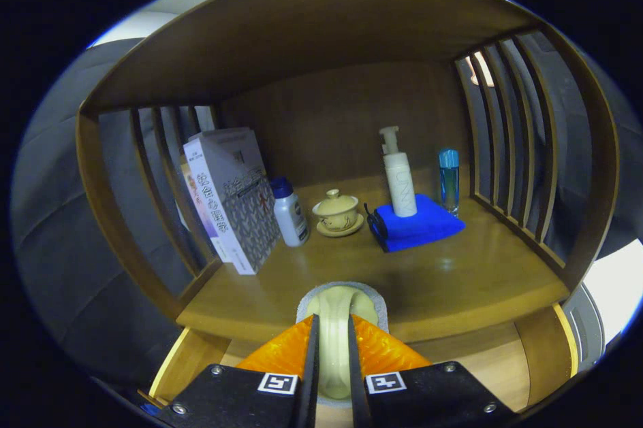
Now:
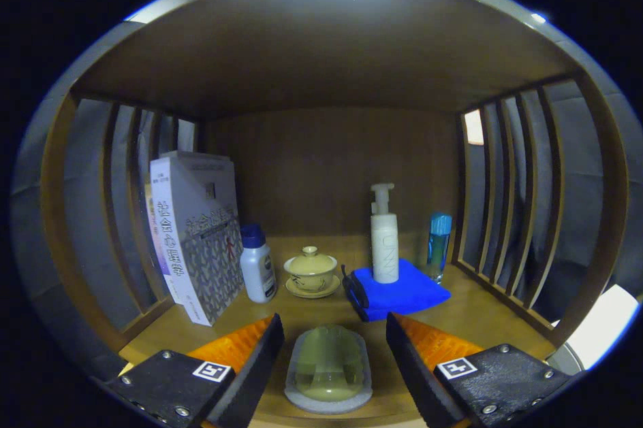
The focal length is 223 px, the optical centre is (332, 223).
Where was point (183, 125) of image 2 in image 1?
[200, 110]
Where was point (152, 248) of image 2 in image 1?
[197, 217]
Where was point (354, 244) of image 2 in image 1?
[374, 184]
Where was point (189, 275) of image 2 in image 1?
[233, 229]
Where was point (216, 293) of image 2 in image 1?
[257, 243]
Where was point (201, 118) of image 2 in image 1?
[214, 100]
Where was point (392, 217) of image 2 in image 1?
[402, 155]
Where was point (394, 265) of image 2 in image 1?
[410, 198]
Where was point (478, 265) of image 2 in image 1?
[492, 197]
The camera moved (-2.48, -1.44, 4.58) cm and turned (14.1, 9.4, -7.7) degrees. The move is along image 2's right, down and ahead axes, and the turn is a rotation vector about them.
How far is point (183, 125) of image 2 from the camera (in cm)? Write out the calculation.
In image 1: (200, 110)
Lens distortion: too large to triangulate
Depth by eye ≈ 30.8 cm
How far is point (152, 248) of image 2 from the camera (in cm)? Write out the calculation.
In image 1: (197, 217)
Lens distortion: too large to triangulate
Depth by eye ≈ 24.8 cm
